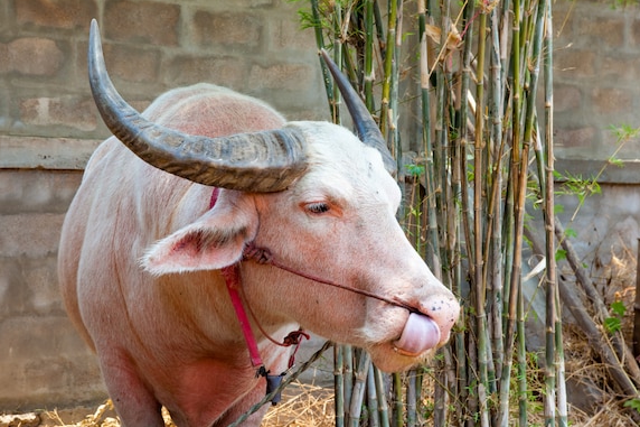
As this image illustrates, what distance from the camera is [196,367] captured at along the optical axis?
306 cm

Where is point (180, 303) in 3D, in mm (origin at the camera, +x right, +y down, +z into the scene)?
(-446, 287, 2860)

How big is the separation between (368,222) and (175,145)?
21.2 inches

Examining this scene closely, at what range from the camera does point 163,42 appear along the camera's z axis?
5.36 m

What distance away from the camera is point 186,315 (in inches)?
113

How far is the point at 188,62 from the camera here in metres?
5.44

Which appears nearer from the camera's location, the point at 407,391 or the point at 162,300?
the point at 162,300

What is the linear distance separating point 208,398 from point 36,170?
2434mm

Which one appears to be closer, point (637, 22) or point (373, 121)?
point (373, 121)

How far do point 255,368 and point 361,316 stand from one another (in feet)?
1.96

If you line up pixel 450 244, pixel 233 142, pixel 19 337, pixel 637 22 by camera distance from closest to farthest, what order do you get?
pixel 233 142
pixel 450 244
pixel 19 337
pixel 637 22

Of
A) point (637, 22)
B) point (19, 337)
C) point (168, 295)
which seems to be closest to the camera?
point (168, 295)

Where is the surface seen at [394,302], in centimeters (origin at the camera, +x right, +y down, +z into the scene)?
(19, 22, 224)

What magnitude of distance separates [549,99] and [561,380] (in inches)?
43.3

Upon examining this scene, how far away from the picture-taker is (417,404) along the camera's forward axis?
3.67 m

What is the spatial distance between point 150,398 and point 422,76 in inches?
60.3

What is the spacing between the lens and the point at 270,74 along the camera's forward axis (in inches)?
223

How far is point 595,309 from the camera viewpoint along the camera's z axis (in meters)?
5.48

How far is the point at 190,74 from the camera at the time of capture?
5.46 m

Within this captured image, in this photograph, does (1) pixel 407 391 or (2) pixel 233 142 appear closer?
(2) pixel 233 142

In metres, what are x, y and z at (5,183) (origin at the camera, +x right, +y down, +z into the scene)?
(-1.77, -0.17, 5.02)

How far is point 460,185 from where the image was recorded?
11.2 feet

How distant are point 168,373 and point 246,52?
2.93 metres
